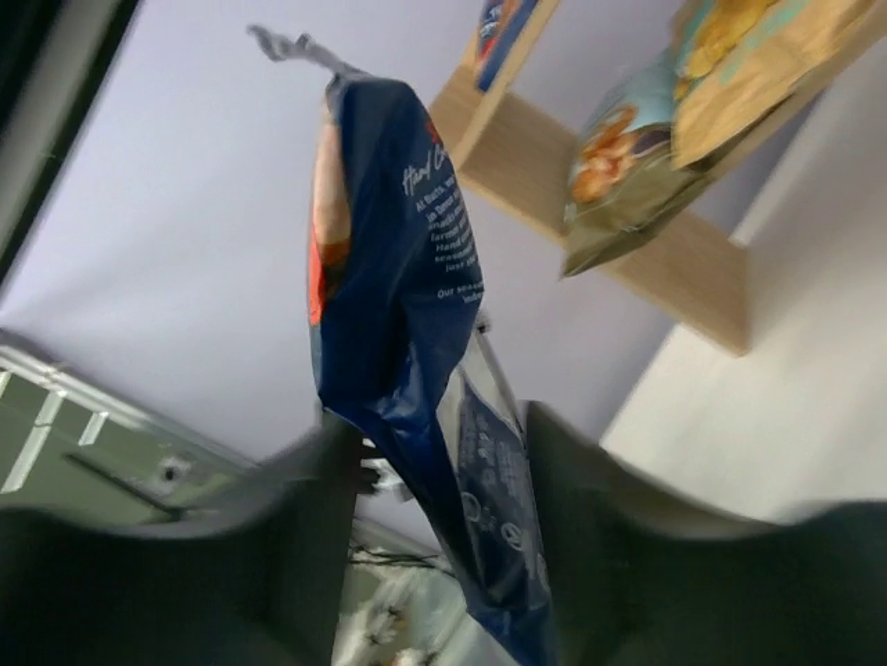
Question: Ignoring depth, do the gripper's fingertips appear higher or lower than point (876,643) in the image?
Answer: higher

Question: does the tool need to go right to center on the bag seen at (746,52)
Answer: yep

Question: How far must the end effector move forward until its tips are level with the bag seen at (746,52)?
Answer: 35.7 cm

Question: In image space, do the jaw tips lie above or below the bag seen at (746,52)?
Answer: below

